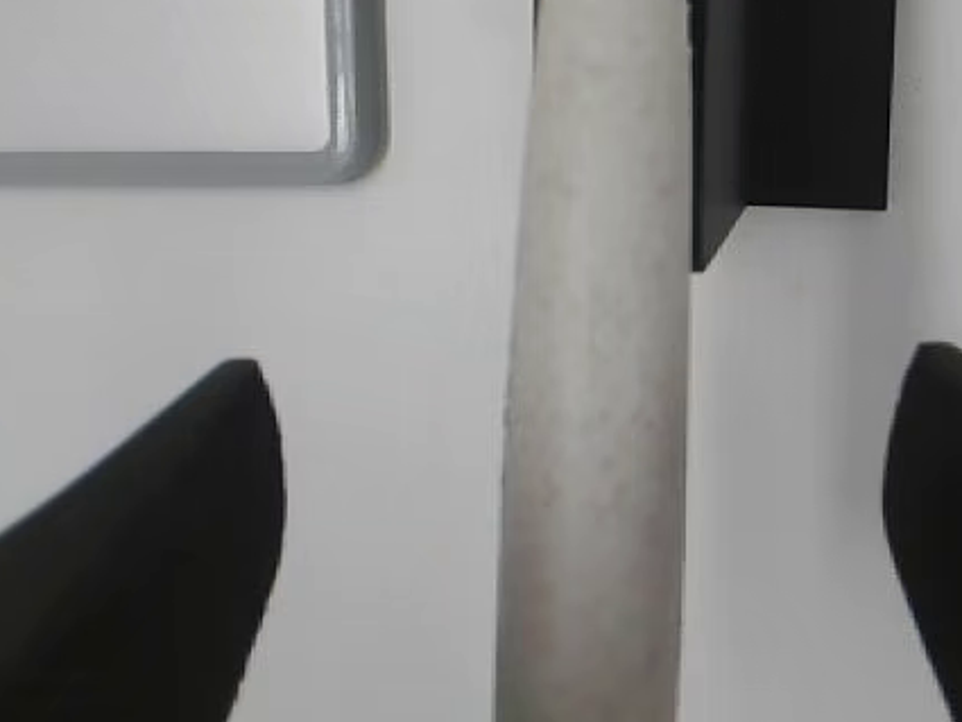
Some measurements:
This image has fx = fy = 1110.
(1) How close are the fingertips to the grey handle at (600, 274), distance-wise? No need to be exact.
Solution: about 2 cm
